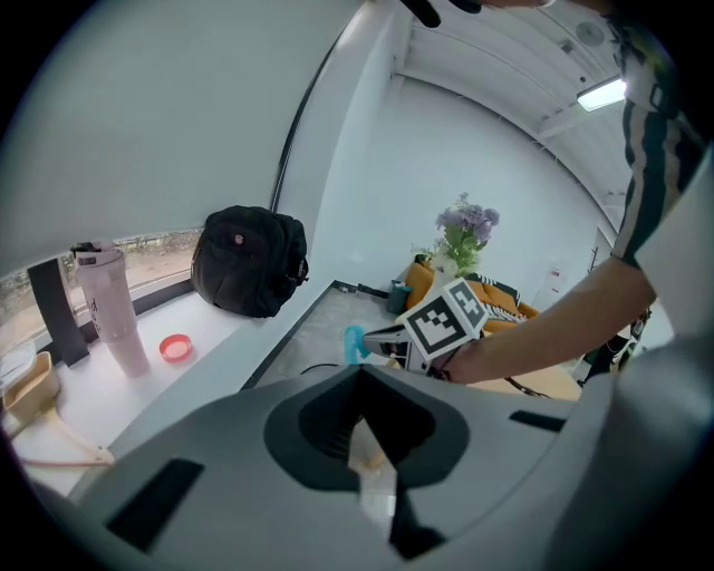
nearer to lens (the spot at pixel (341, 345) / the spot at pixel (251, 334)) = spot at pixel (251, 334)
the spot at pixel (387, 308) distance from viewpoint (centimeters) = 172
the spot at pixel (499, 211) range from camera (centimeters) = 152
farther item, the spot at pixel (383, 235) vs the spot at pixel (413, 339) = spot at pixel (383, 235)
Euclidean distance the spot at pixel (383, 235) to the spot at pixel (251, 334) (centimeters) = 159
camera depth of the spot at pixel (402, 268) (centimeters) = 188
